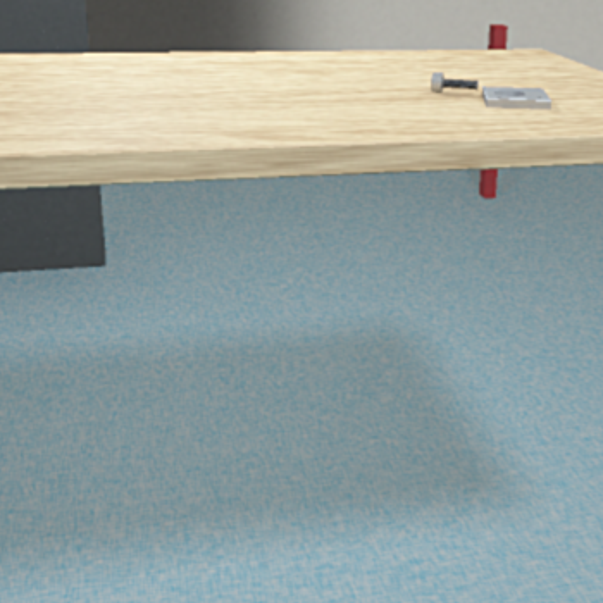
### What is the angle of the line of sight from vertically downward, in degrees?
68

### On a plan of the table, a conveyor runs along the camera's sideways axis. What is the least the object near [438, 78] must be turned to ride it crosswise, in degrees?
72

